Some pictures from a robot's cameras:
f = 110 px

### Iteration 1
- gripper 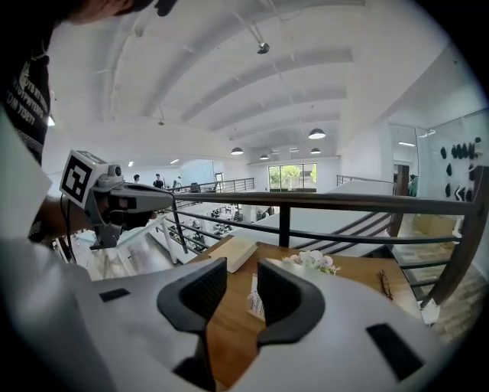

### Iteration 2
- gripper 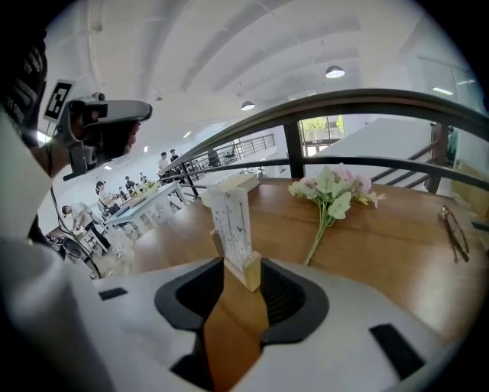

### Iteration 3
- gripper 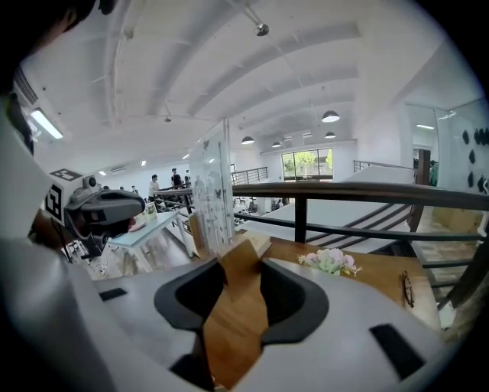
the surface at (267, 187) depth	62 centimeters
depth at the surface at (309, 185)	48 centimeters
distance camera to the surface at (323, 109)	349 centimeters
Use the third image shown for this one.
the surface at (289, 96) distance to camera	311 centimeters
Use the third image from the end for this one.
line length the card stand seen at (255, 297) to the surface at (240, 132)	602 centimeters
